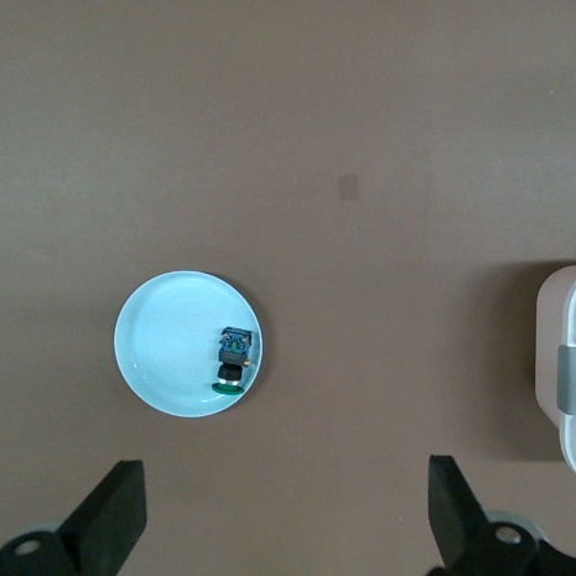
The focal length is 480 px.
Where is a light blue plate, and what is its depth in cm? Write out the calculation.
Pixel: (174, 318)
Edges: (188, 271), (188, 416)
Size in pixels = 416 - 271 = 145 px
Actual size ~ 18.3 cm
Depth = focal length * actual size / size in pixels = 480 * 18.3 / 145 = 60.6 cm
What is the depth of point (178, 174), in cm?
58.8
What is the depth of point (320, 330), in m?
0.603
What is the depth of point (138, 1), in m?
0.569
